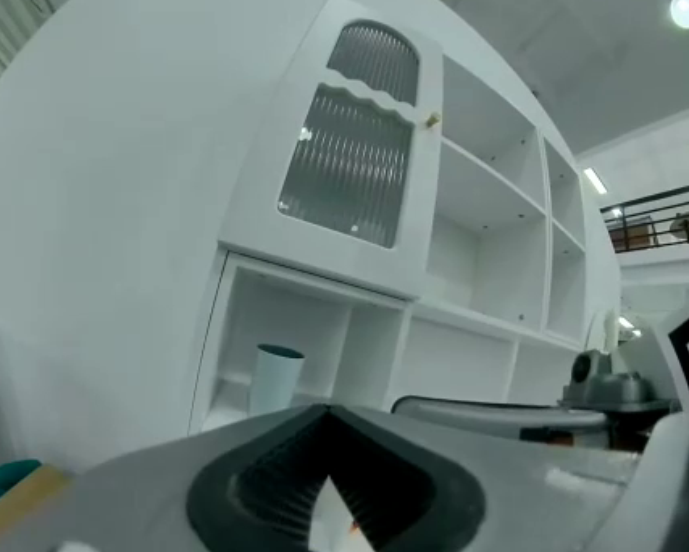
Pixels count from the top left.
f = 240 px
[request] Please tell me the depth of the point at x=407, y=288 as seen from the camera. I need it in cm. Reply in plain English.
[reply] It's 34.8cm away.
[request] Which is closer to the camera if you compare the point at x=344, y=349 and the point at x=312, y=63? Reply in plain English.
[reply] The point at x=312, y=63 is closer.
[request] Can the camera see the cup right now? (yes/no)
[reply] Yes.
